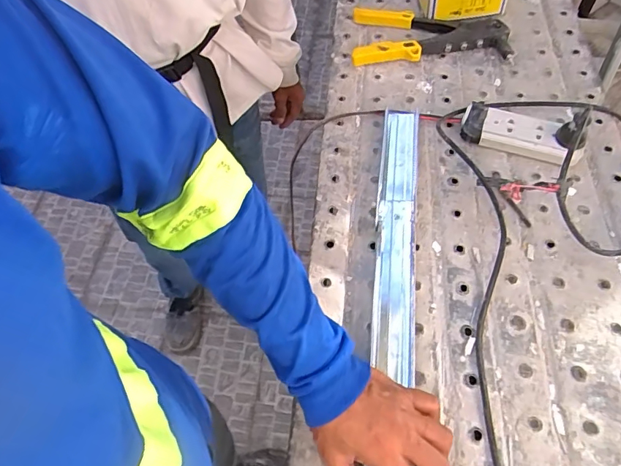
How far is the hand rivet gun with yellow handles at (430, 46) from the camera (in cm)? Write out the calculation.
Edges: (352, 50), (513, 50)
True span ~ 25.9 cm
Span in the image = 513 - 352 = 161 px
Focal length ~ 460 px
Depth = focal length * true span / span in the image = 460 * 25.9 / 161 = 74.0 cm
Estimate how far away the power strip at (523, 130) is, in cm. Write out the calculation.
Edges: (461, 120), (584, 150)
True span ~ 17.6 cm
Span in the image = sqrt((584 - 461)**2 + (150 - 120)**2) = 127 px
Depth = focal length * true span / span in the image = 460 * 17.6 / 127 = 63.7 cm
